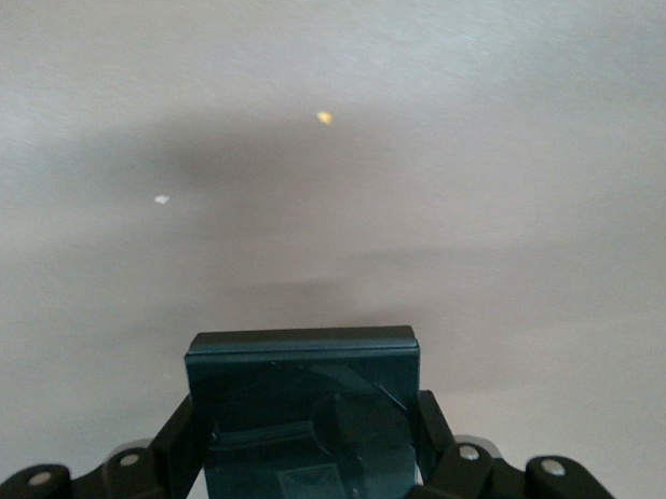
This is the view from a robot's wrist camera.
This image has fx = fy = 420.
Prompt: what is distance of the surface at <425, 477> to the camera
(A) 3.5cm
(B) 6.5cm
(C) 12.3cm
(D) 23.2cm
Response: C

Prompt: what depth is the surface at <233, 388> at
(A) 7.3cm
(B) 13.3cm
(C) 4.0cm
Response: B

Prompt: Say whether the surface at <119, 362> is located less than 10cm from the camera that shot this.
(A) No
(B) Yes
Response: A

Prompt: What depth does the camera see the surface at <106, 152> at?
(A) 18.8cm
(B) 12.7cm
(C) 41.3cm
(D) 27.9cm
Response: A

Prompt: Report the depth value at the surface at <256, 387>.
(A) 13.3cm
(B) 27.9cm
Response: A

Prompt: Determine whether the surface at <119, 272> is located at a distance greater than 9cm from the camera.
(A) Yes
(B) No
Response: A

